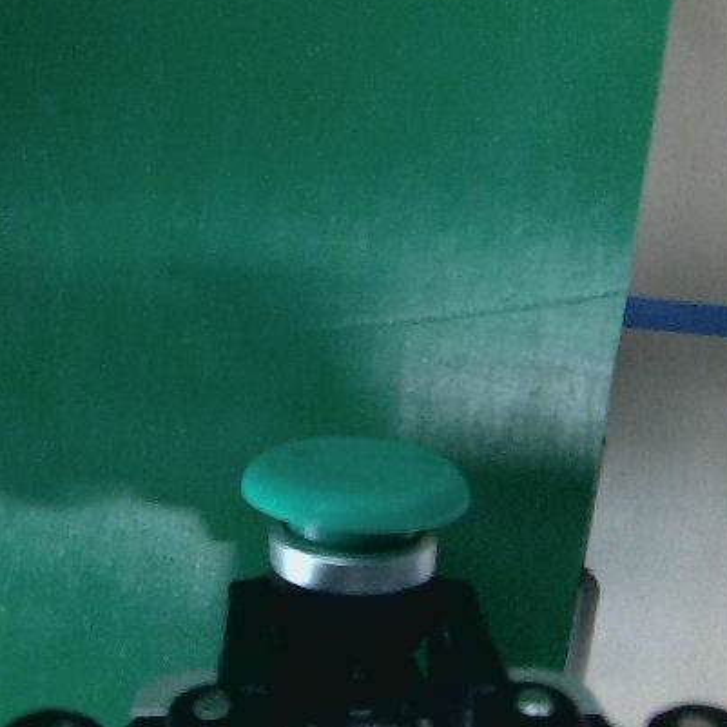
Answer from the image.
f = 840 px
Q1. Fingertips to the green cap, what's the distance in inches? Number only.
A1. 1.1

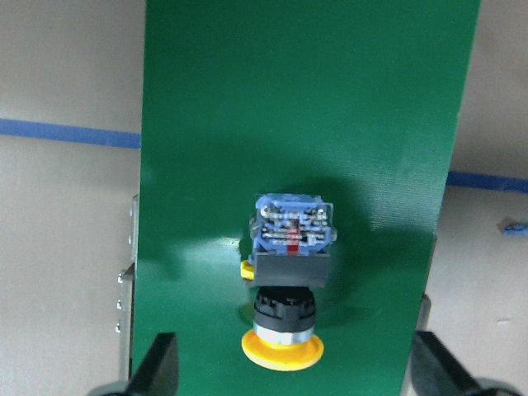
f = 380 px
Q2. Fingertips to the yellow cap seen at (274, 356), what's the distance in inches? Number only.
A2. 0.8

